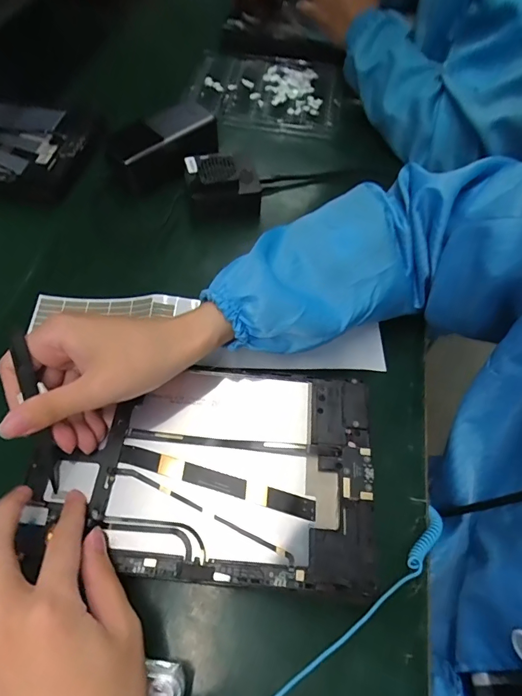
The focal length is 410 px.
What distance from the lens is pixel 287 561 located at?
260 millimetres

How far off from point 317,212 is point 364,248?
2.69 inches

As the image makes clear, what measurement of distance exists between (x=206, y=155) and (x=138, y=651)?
0.44 metres

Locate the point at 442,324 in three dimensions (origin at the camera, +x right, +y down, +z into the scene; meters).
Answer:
(0.155, -0.020, 0.346)

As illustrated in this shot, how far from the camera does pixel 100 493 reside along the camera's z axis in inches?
10.82

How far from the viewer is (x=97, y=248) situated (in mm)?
444

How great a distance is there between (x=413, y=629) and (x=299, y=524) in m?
0.10

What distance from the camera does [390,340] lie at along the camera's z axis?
367 millimetres

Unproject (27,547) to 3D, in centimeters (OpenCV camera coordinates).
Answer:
(-14.6, 12.5, 25.4)

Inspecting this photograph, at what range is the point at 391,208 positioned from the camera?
33.9 centimetres

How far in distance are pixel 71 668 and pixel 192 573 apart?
8.2 cm

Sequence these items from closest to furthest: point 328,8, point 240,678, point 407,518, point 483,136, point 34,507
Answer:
1. point 240,678
2. point 34,507
3. point 407,518
4. point 483,136
5. point 328,8

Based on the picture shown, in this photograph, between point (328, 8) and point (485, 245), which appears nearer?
point (485, 245)

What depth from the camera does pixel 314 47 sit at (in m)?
0.66

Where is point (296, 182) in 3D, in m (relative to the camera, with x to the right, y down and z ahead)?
(0.043, -0.197, 0.481)

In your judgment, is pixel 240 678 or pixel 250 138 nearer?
pixel 240 678

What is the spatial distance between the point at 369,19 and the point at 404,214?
324 millimetres

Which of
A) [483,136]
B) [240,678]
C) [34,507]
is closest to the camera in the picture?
[240,678]

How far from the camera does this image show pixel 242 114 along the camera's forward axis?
0.54 m

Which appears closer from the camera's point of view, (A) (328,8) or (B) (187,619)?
(B) (187,619)

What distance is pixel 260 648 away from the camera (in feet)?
0.83

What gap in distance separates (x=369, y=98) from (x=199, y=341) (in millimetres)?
415

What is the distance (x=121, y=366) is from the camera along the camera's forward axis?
263 millimetres
